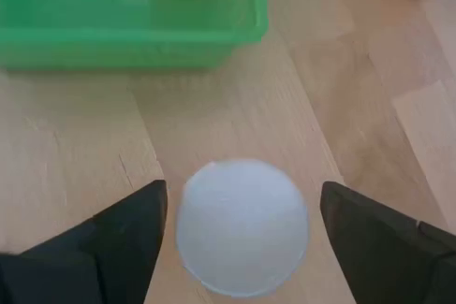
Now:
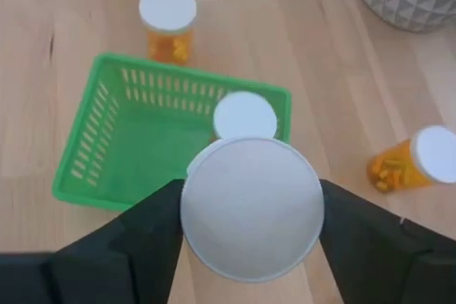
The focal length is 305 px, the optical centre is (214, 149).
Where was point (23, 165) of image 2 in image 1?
out of view
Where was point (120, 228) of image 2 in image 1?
on the gripper
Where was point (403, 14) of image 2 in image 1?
out of view
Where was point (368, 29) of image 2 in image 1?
out of view
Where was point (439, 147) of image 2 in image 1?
out of view
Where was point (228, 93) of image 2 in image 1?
out of view
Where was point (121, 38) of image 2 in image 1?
out of view
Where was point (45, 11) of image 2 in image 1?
out of view
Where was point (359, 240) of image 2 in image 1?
on the gripper
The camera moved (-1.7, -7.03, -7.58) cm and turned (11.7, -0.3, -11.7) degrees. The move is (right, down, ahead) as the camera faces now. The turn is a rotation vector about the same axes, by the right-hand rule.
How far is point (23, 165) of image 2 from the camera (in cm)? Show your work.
Same point in image 1: out of view, so can't triangulate
Estimated depth ≈ 24.5 cm
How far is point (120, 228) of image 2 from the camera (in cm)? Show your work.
Same point in image 1: it moves with the camera, so can't triangulate
Estimated depth ≈ 6.8 cm
